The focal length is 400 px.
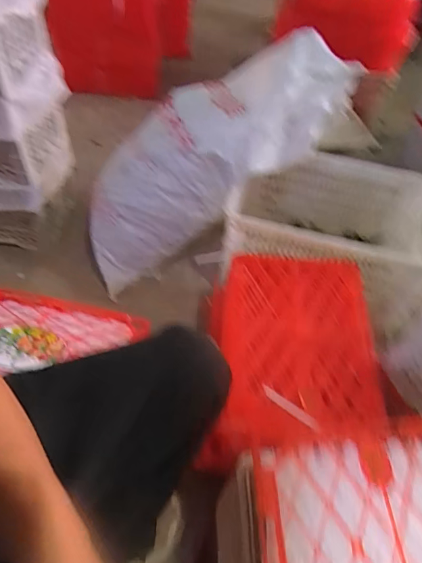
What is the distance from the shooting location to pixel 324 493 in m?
0.46

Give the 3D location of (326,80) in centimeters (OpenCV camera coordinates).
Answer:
(26.0, -45.4, 91.0)

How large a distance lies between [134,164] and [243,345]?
518mm

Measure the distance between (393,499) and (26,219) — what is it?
1.01 m

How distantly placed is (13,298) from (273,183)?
2.409ft

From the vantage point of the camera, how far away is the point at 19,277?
1.07 m

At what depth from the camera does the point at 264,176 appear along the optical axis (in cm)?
111.8

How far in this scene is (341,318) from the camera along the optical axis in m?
0.82

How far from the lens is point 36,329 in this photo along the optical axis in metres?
0.78

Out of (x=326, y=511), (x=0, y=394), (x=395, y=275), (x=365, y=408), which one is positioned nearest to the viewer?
(x=0, y=394)

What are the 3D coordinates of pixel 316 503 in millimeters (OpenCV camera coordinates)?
(119, 250, 454)

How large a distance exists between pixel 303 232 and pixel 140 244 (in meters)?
0.42

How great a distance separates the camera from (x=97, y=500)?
44.3cm

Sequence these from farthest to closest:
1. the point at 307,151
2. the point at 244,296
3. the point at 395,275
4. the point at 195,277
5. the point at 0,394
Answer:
the point at 195,277 > the point at 307,151 > the point at 395,275 > the point at 244,296 > the point at 0,394

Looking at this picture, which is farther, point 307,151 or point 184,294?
point 184,294

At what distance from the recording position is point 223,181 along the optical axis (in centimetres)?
95.4

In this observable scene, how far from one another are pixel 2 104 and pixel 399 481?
96.4 centimetres

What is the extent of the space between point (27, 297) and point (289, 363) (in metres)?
0.55

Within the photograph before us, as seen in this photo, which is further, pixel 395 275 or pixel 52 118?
pixel 52 118

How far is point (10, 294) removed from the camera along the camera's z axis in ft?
2.73

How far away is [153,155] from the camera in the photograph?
3.065 ft

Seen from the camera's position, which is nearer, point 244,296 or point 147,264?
point 244,296

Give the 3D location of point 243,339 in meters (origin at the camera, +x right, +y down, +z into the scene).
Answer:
(0.062, 0.109, 0.757)
